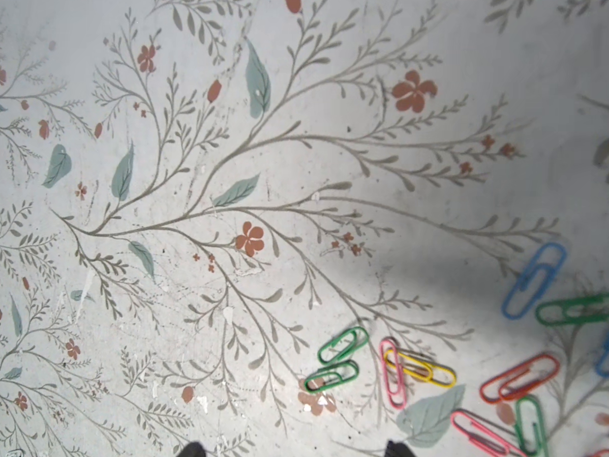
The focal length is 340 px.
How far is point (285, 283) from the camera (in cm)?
16.0
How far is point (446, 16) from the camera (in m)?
0.12
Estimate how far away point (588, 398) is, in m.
0.12
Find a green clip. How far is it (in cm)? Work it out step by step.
Location: (332, 376)
Edge pixels: (303, 386), (358, 366)
Apparent size = √((358 − 303)² + (386 − 366)²) = 59 px
Real size ≈ 2.8 cm
Depth = focal length × real size / apparent size = 340 × 2.8 / 59 = 16.1 cm
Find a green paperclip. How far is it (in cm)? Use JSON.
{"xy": [573, 317], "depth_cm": 11.4}
